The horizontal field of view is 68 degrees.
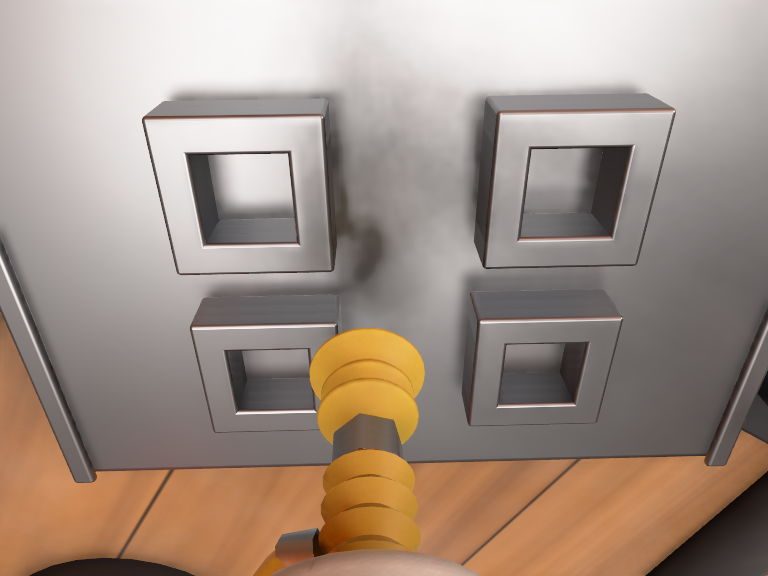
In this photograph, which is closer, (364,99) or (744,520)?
(364,99)

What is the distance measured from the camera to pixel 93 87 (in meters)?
0.121

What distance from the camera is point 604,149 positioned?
12.9 cm

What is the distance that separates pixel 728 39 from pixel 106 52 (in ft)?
0.425

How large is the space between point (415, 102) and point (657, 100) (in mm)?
50

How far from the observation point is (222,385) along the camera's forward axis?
0.147 m

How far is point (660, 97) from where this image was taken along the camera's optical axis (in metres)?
0.125

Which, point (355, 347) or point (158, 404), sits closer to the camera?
point (355, 347)

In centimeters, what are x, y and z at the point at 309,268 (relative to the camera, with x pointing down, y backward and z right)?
(-0.4, -12.9, -1.7)

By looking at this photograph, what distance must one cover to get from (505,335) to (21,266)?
12.2 centimetres

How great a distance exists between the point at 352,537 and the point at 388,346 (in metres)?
0.041

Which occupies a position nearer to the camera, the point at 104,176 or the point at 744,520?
the point at 104,176

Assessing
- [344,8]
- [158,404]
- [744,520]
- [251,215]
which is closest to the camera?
[344,8]

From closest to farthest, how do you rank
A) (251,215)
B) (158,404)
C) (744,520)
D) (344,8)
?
1. (344,8)
2. (251,215)
3. (158,404)
4. (744,520)

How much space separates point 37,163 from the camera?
0.129 m

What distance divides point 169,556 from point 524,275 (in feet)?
0.576

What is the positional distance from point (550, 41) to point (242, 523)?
18.8 cm

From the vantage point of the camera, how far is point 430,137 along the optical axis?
128 millimetres

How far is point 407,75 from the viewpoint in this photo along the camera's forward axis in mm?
121

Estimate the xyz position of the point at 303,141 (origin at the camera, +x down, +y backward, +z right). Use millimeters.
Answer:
(-29, -114, -16)

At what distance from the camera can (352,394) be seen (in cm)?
10.7

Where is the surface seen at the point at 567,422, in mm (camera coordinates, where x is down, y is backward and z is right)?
(37, -157, 51)

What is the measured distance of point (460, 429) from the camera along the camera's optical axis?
176 mm
